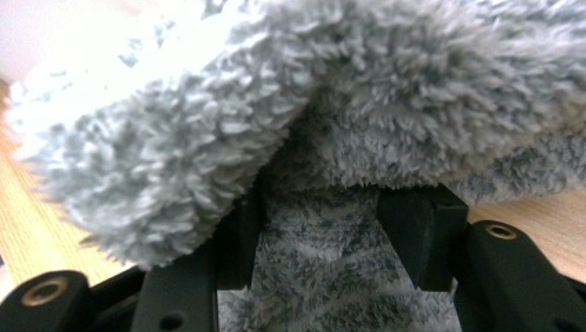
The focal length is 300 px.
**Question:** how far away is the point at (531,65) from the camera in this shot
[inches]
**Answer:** 2.5 inches

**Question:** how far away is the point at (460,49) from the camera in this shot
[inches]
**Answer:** 2.4 inches

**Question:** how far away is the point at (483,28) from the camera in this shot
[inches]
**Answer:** 2.4 inches

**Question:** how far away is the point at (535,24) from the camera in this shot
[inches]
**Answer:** 2.5 inches

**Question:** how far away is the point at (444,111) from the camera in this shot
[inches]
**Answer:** 2.7 inches

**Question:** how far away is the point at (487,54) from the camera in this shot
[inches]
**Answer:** 2.4 inches

